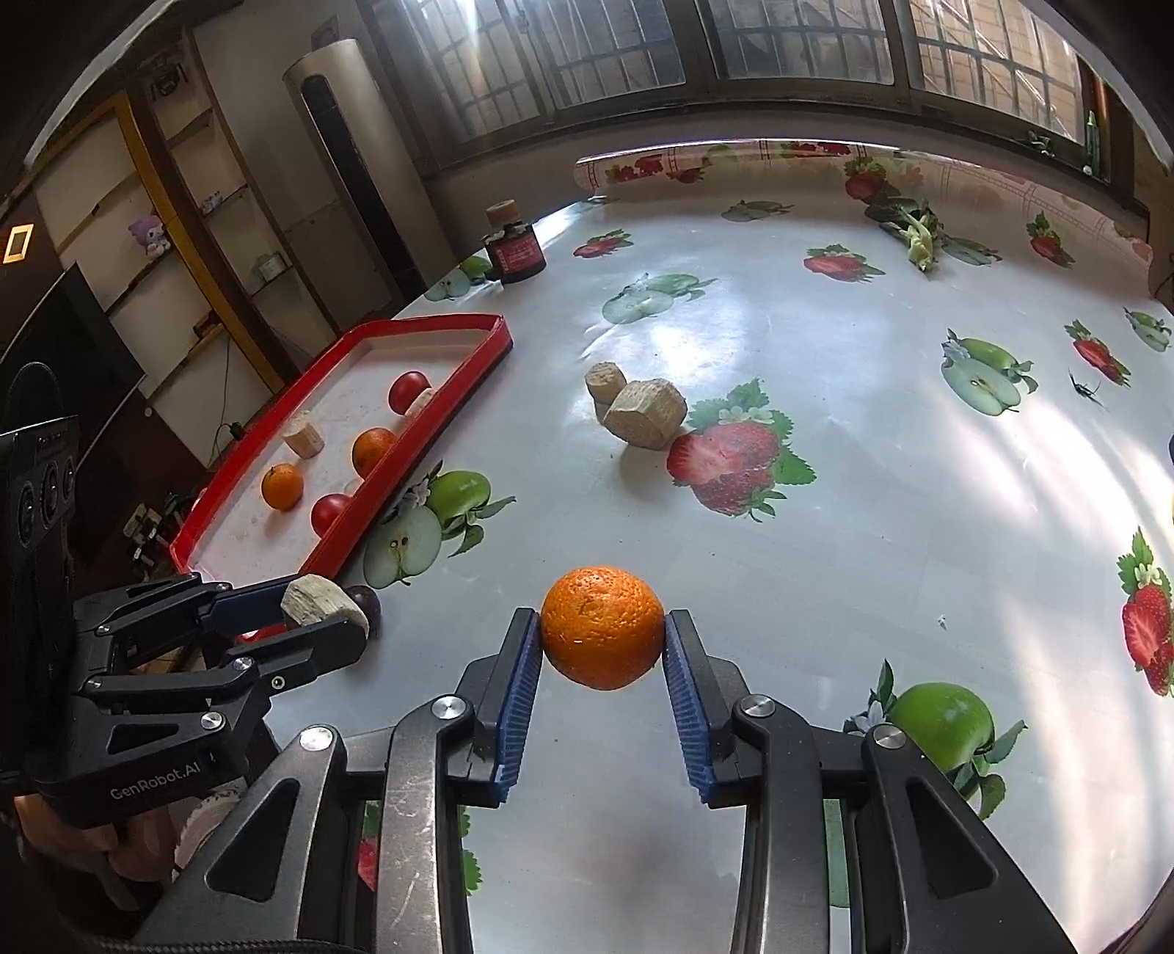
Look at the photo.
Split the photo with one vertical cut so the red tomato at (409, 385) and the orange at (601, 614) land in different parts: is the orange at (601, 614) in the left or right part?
right
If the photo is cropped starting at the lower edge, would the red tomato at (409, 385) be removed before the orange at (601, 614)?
no
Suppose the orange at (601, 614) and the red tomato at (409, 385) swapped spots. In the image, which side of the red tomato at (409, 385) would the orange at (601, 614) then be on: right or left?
left
